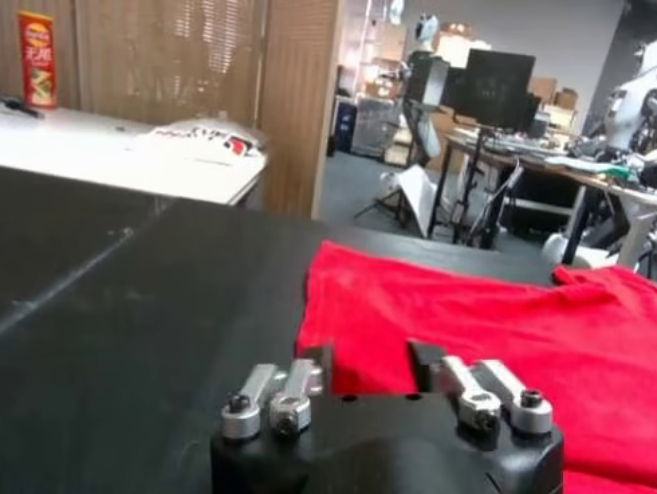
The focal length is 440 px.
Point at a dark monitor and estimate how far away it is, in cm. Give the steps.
Location: (492, 102)
Edge pixels: (490, 125), (499, 53)
Apparent size = sqrt((499 - 490)^2 + (125 - 53)^2) = 73 px
True size: about 33.3 cm
Depth = focal length * true size / apparent size = 440 * 33.3 / 73 = 200.7 cm
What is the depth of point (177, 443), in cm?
22.8
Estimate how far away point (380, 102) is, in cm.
617.0
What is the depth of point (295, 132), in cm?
110.2
